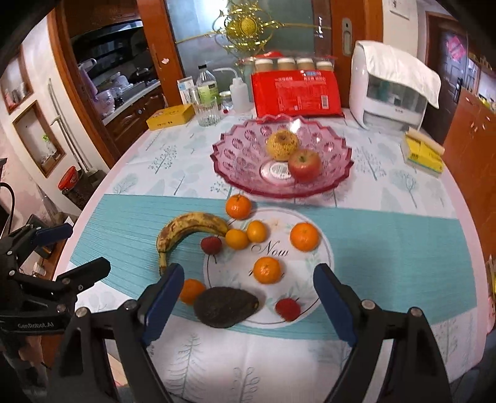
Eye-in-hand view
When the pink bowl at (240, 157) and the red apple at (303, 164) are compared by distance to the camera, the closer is the red apple.
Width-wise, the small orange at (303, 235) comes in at 4.6 cm.
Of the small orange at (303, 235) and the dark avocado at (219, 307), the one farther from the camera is the small orange.
